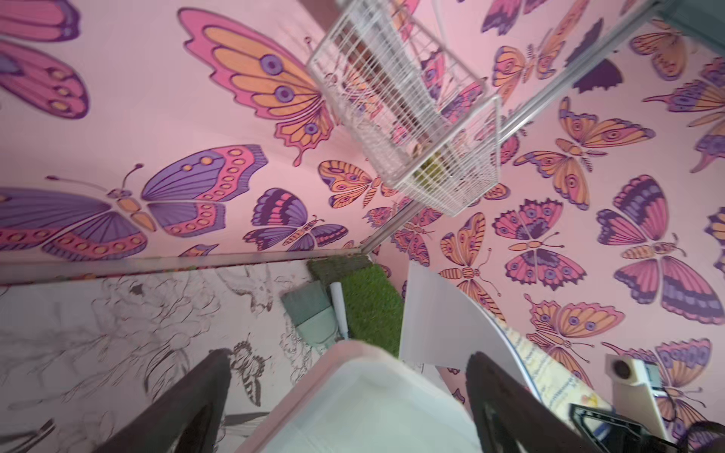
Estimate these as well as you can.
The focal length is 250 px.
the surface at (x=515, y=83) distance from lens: 59.2 cm
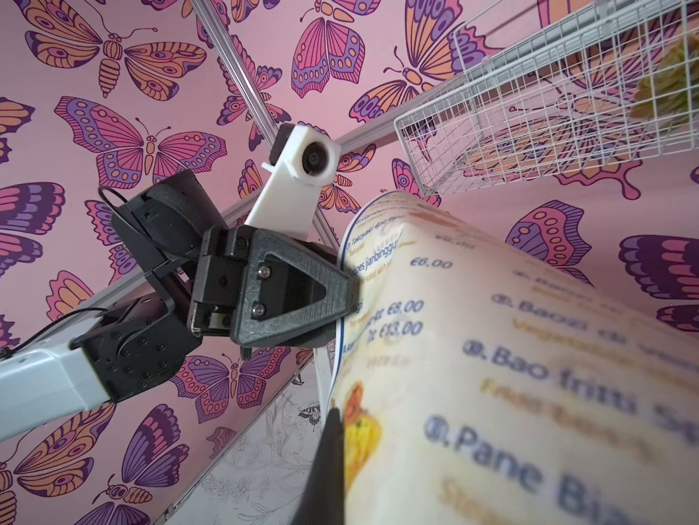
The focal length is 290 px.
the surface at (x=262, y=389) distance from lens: 77.7 cm
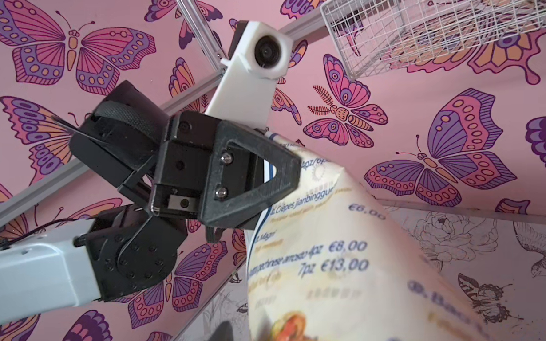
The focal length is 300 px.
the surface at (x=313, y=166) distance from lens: 14.8 cm
